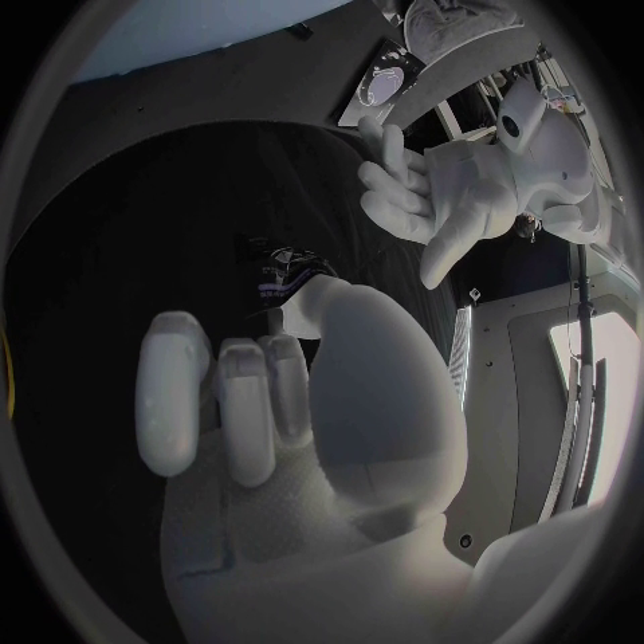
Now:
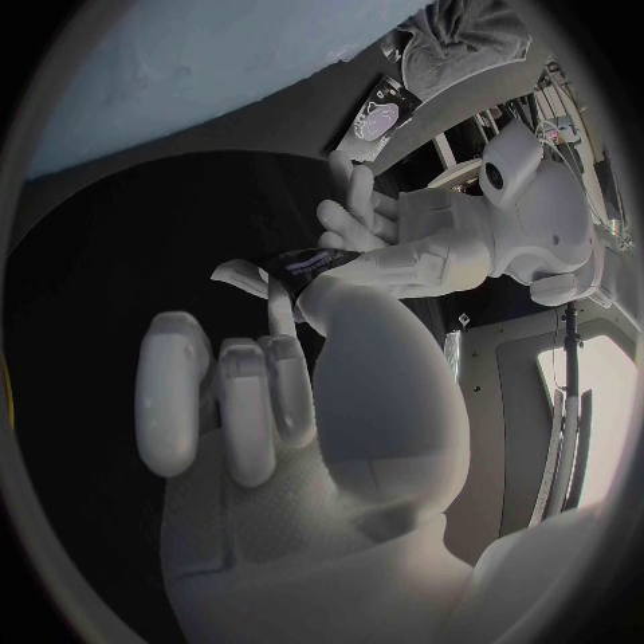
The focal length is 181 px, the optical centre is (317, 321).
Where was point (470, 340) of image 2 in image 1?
[481, 315]
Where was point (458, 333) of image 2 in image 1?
[468, 308]
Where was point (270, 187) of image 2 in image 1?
[275, 164]
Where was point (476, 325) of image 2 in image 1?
[488, 299]
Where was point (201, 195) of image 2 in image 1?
[207, 177]
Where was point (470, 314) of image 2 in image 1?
[481, 289]
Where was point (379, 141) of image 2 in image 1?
[384, 107]
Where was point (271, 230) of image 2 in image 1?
[279, 206]
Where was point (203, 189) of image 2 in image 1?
[208, 172]
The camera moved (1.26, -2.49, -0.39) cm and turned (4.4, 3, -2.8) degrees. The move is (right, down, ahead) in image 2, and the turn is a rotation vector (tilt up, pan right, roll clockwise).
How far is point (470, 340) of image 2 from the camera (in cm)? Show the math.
Same point in image 1: (481, 315)
Lens distortion: too large to triangulate
Estimated depth: about 203.3 cm
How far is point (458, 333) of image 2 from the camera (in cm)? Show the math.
Same point in image 1: (468, 308)
Lens distortion: too large to triangulate
Estimated depth: about 232.2 cm
